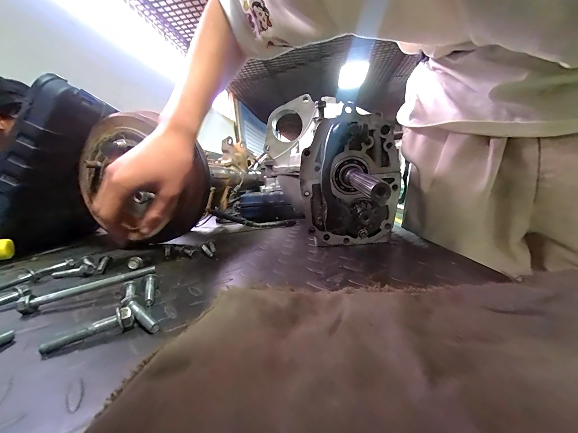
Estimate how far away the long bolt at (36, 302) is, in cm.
22.9
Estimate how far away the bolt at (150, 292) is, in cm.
22.6
